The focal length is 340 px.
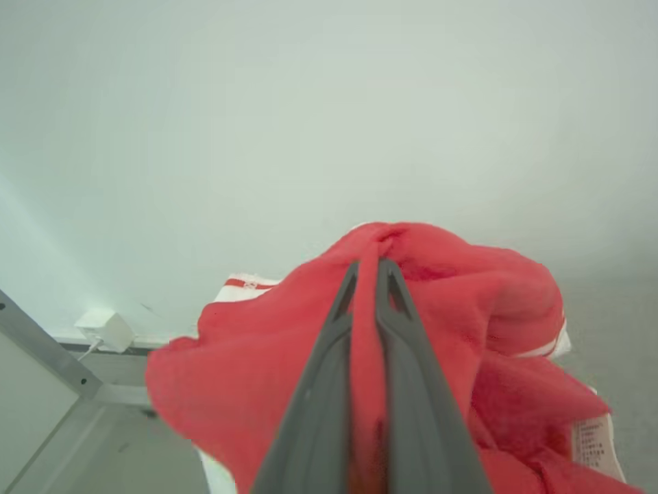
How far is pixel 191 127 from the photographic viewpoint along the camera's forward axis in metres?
0.48

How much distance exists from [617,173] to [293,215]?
0.43 metres

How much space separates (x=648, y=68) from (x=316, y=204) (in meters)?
0.42

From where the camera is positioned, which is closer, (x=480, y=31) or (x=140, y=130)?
(x=480, y=31)

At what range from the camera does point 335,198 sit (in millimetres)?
479

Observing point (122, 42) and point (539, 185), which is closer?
point (539, 185)

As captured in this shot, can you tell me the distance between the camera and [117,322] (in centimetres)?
76.7

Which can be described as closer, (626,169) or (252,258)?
(626,169)

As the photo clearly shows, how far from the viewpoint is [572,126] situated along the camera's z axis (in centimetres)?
35.0

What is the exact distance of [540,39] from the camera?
1.056 feet

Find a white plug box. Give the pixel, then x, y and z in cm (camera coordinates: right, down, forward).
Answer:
(105, 330), at (-49.6, 18.6, 77.3)

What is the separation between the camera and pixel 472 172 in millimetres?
407

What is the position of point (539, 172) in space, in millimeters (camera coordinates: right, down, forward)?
(261, -94, 384)

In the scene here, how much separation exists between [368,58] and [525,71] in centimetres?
17.4

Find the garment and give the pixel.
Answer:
[449,302]

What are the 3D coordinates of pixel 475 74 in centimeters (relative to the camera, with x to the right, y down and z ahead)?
(16.3, -19.3, 35.6)

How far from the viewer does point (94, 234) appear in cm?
64.4

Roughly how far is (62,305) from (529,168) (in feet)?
3.17

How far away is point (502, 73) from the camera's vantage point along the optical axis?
0.35 metres
